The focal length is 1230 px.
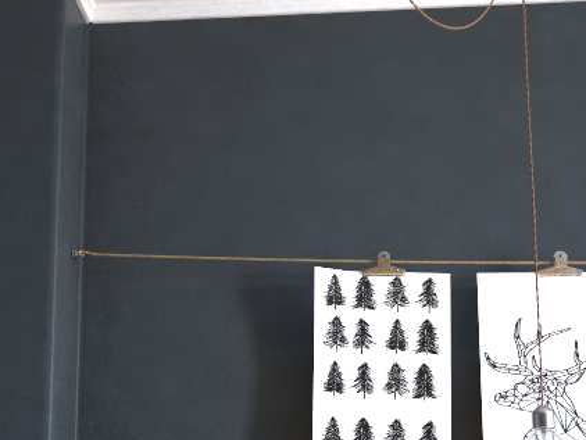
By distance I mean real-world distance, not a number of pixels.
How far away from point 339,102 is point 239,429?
1067 millimetres

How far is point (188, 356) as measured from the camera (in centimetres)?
370

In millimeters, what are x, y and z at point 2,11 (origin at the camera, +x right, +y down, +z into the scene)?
(-876, -626, 3712)

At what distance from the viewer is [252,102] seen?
391 cm

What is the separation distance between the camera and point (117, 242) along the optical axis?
381 cm

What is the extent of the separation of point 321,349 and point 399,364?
228mm

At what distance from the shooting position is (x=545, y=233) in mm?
3750

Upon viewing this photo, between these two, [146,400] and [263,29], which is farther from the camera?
[263,29]

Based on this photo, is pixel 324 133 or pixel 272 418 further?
pixel 324 133

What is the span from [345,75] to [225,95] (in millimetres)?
378

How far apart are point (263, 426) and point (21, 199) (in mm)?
976

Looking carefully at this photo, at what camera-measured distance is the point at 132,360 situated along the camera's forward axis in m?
3.70

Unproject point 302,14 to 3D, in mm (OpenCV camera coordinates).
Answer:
(25, -649, 3986)

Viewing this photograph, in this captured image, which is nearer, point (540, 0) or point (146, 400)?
point (146, 400)

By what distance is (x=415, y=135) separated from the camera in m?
3.86

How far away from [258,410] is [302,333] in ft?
0.87

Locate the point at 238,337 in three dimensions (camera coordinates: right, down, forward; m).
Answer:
(-0.17, 0.36, 3.71)

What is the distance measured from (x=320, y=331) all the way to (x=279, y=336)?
0.16 metres

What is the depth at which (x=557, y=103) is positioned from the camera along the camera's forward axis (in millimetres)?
3861

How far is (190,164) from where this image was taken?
3.87m

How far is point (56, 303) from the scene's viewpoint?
3468mm
